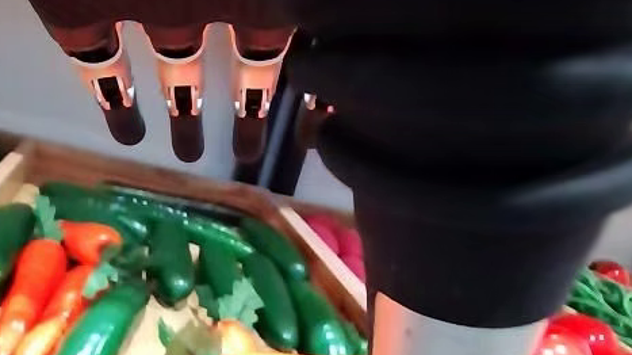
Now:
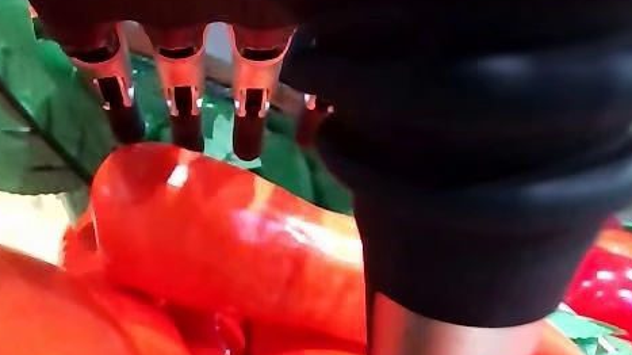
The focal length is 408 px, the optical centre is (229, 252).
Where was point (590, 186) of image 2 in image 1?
on the gripper
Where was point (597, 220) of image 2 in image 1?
on the gripper
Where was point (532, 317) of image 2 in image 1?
on the gripper
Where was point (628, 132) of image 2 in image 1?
on the gripper
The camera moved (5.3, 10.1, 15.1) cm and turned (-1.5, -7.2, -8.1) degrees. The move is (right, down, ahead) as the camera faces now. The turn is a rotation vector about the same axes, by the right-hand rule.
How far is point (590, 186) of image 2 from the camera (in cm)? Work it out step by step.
In image 1: it moves with the camera, so can't triangulate
Depth ≈ 4.9 cm
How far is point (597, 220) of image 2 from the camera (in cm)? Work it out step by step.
In image 1: it moves with the camera, so can't triangulate
Depth ≈ 5.3 cm
